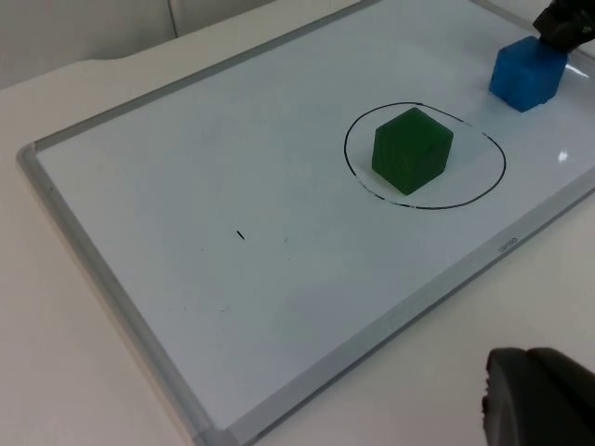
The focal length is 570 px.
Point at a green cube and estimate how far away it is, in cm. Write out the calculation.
Pixel: (411, 150)
Edges: (386, 180), (433, 119)
Span in pixels = sqrt((433 - 386)^2 + (180 - 119)^2) = 77 px
Actual span: about 6.9 cm
Depth = focal length * actual span / span in pixels = 570 * 6.9 / 77 = 51.1 cm
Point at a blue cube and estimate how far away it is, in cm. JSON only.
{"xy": [525, 75], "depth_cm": 57.5}
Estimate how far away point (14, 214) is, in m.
0.530
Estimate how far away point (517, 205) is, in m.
0.515
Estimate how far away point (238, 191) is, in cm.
53.8
